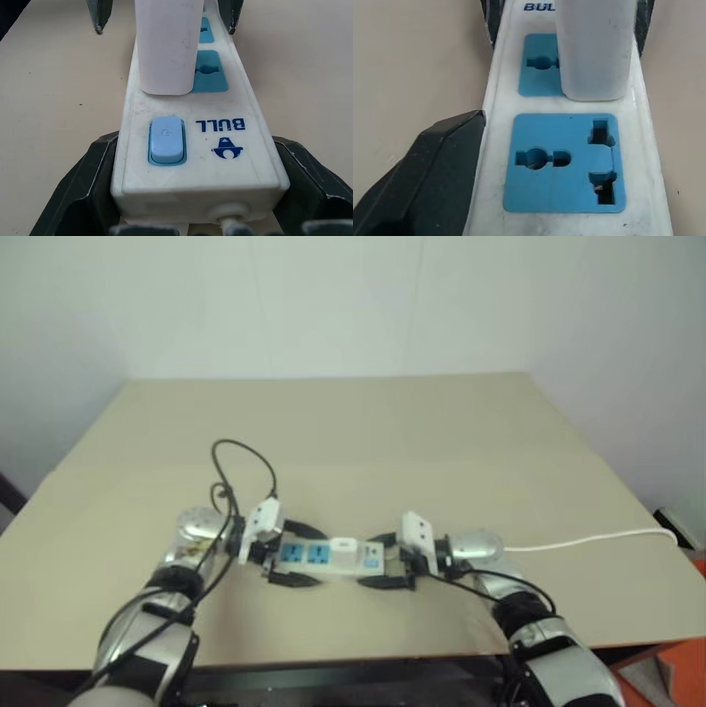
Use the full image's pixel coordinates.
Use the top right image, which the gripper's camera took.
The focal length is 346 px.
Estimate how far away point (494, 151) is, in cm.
10.6
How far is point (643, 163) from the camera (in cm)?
10.3
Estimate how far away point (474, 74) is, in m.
0.178
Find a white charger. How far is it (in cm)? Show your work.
Pixel: (594, 0)
Endpoints: (555, 7), (636, 7)
Span in the image = 636 - 555 = 81 px
True span ≈ 2.2 cm
Distance = focal length × true span / span in the image = 346 × 2.2 / 81 = 9.4 cm
